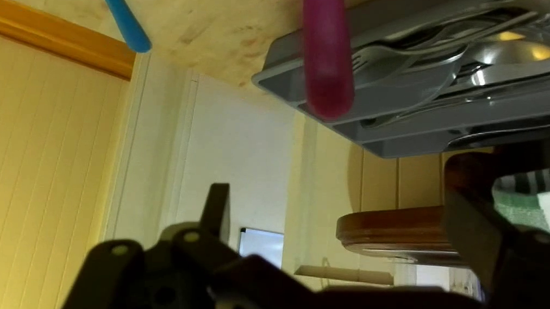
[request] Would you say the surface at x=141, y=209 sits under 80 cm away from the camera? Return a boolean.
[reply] false
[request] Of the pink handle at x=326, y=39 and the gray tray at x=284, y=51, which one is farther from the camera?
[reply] the gray tray
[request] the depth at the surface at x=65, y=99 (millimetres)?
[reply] approximately 2498 mm
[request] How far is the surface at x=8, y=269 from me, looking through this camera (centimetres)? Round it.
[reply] approximately 219 cm
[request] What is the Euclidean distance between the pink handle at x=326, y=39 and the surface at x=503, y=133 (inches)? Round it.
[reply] approximately 13 in
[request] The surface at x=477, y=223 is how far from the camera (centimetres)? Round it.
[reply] approximately 14 cm
